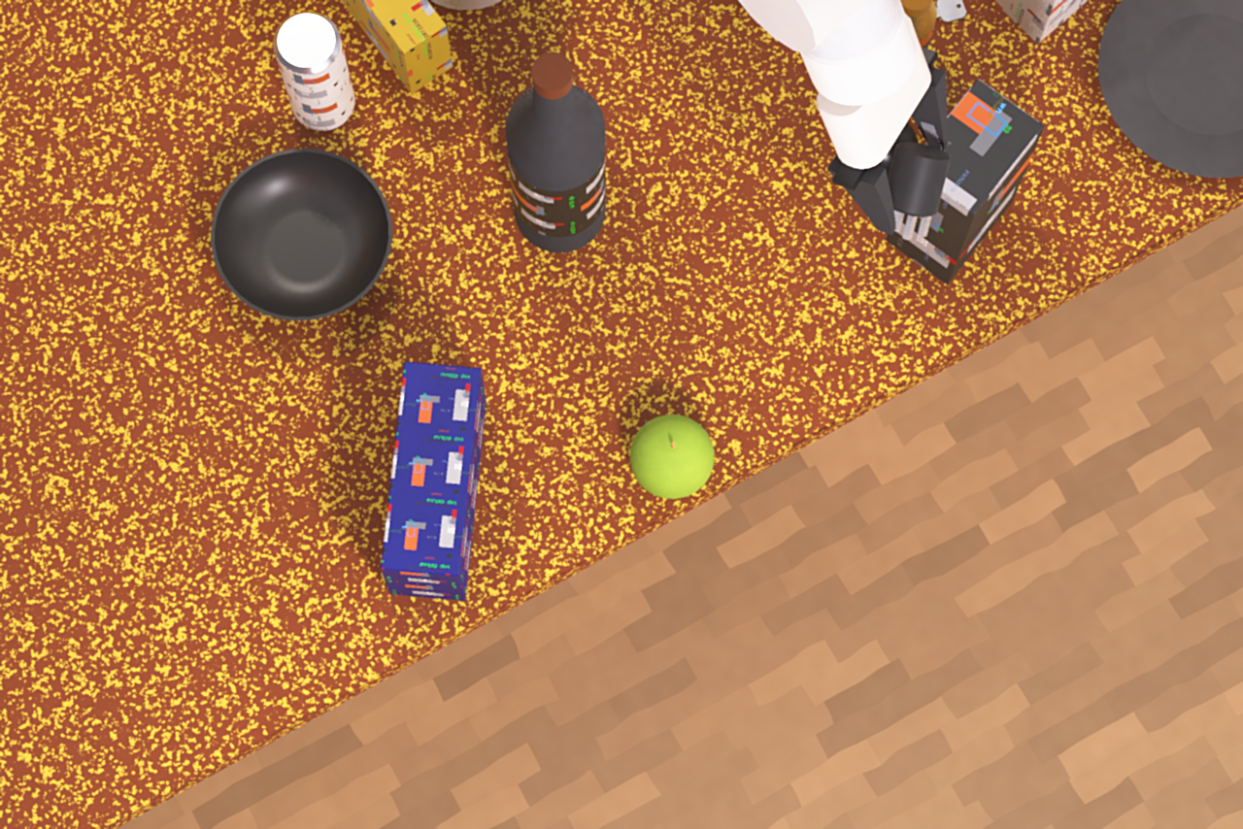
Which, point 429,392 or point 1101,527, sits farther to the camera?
point 1101,527

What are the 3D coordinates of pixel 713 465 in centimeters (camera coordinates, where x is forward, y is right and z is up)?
(218.8, 7.3, -4.1)

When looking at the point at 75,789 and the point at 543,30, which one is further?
the point at 543,30

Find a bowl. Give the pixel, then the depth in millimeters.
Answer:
[301, 234], 2264 millimeters

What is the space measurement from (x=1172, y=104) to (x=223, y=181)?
2.600 feet

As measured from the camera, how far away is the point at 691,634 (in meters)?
2.90

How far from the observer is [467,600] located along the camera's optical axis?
2.19 meters

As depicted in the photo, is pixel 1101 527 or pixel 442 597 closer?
pixel 442 597

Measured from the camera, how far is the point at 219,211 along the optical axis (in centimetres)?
223.8

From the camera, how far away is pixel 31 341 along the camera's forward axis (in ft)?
7.36

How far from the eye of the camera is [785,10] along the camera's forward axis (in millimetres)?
1660

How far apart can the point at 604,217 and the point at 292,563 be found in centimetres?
38.2

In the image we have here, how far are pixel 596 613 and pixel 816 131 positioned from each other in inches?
30.71

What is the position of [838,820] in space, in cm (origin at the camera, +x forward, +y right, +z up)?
(284.9, 22.5, -42.1)

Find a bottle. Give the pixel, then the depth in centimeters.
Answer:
(556, 159), 207.2 centimeters

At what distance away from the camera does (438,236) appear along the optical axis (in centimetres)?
226.9

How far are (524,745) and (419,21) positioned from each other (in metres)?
0.93

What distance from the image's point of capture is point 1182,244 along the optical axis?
3013 mm

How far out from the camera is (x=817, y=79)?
1756 mm
